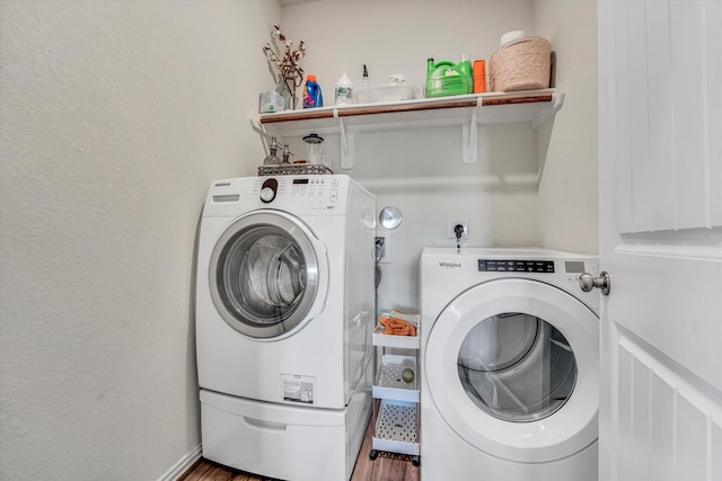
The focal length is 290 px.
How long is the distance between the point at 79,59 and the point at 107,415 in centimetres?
104

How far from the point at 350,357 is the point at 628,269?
889mm

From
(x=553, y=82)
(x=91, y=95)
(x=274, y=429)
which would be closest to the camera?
(x=91, y=95)

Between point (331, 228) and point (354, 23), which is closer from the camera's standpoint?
point (331, 228)

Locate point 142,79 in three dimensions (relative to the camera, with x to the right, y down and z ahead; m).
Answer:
(-0.75, -0.56, 0.99)

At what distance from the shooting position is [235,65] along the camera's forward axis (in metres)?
1.49

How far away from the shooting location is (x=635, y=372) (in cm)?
54

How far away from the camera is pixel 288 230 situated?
1.06 meters

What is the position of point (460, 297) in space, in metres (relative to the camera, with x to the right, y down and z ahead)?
(0.36, 0.21, 1.04)

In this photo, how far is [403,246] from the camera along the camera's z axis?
1.80 m

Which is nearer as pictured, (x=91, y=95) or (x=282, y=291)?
(x=91, y=95)

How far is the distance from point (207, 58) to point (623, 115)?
1536 millimetres

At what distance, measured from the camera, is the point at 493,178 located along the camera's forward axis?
5.62 feet

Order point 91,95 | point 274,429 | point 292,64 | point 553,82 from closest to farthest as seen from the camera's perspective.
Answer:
1. point 91,95
2. point 274,429
3. point 553,82
4. point 292,64

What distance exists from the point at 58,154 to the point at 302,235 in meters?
0.69

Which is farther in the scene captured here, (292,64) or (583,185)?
(292,64)

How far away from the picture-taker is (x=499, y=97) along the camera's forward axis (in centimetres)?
139

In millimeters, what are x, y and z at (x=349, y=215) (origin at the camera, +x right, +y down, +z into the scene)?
(-45, -94, 1081)

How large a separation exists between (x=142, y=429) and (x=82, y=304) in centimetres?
49

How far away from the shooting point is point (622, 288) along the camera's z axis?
59cm

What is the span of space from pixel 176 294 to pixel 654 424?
4.51ft

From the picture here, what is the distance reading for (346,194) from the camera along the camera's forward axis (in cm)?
108

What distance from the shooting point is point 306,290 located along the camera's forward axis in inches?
40.8
